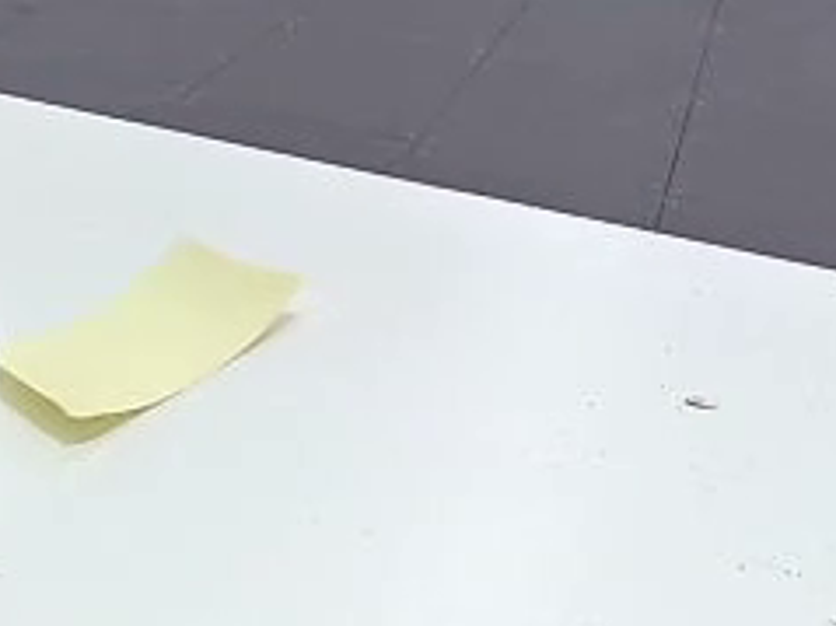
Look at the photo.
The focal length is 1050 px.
Report the longest visible dimension of the yellow sticky note. I need it in mm. Leave out the unit.
Answer:
84
